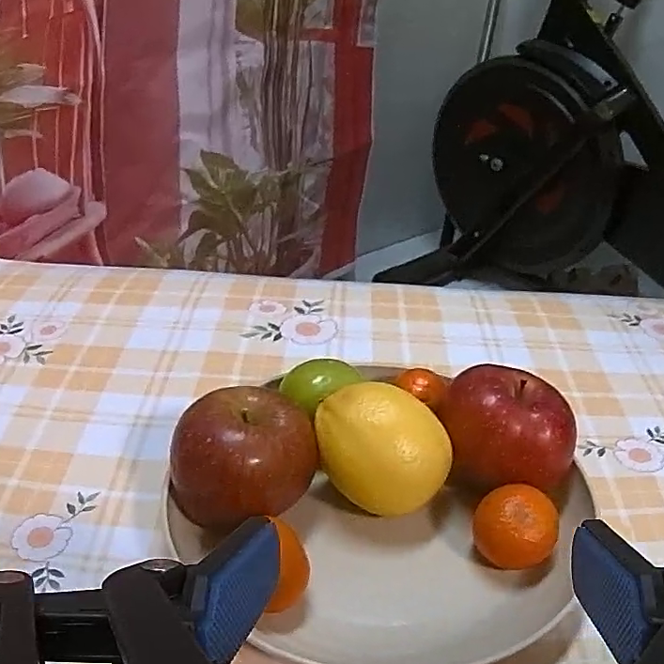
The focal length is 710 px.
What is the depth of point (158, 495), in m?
0.323
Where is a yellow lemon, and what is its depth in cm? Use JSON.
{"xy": [387, 453], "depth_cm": 29.6}
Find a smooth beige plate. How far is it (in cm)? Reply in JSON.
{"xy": [402, 601], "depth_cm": 28.5}
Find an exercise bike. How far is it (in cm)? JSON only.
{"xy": [538, 181], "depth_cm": 138.7}
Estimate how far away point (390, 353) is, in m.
0.451
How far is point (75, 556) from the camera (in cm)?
28.2
